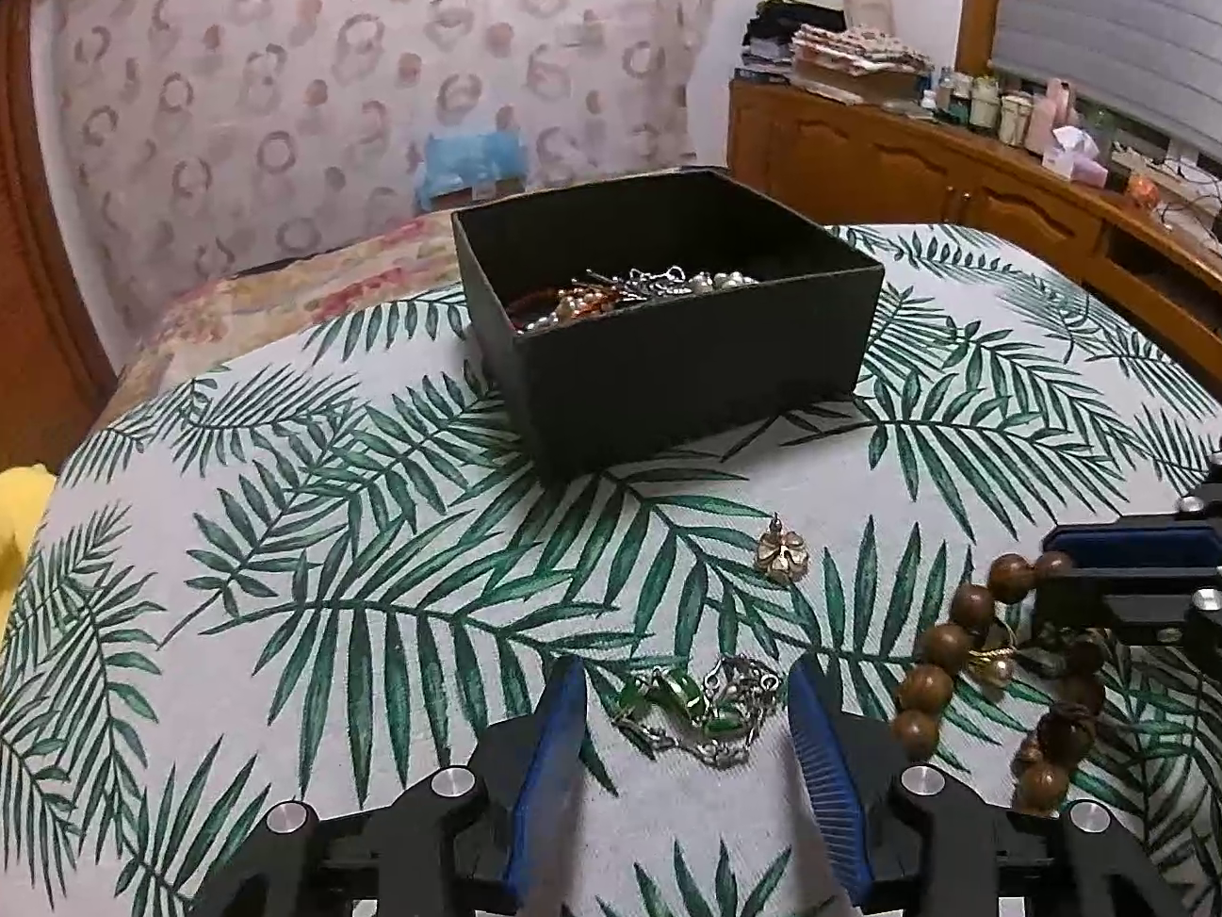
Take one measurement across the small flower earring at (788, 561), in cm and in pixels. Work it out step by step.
True span ≈ 1.7 cm
Edges: (760, 536), (804, 575)
Apparent span = sqrt((804 - 760)^2 + (575 - 536)^2) = 59 px
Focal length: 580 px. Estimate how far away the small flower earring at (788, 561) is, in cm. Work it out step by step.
Depth = focal length * true span / apparent span = 580 * 1.7 / 59 = 16.7 cm
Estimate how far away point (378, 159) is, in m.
1.419
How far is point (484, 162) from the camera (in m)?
1.547
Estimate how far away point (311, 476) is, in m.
0.184
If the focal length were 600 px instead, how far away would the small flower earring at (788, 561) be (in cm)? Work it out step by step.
Depth = focal length * true span / apparent span = 600 * 1.7 / 59 = 17.3 cm
